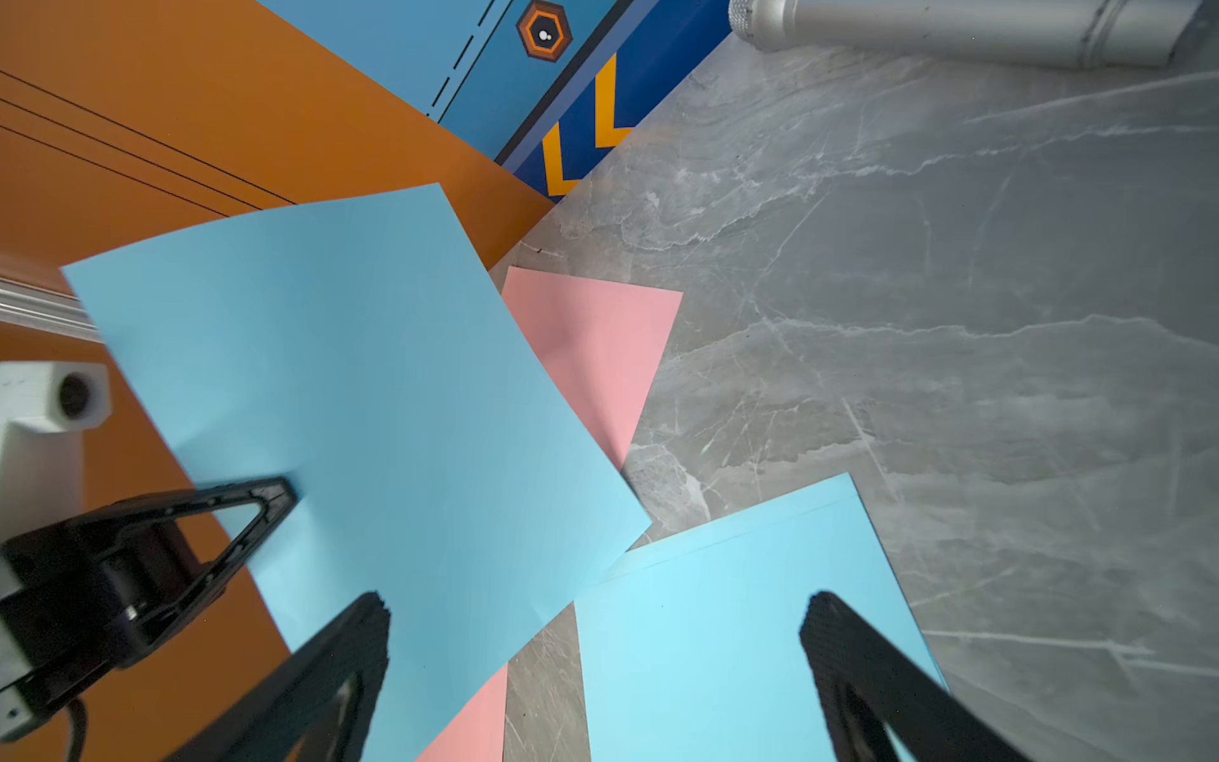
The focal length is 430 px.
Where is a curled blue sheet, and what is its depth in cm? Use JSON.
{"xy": [319, 347], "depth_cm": 26.0}
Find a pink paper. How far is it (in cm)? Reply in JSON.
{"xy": [594, 326], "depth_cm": 39.2}
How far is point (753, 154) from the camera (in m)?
0.305
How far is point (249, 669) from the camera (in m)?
0.653
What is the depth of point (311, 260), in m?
0.272
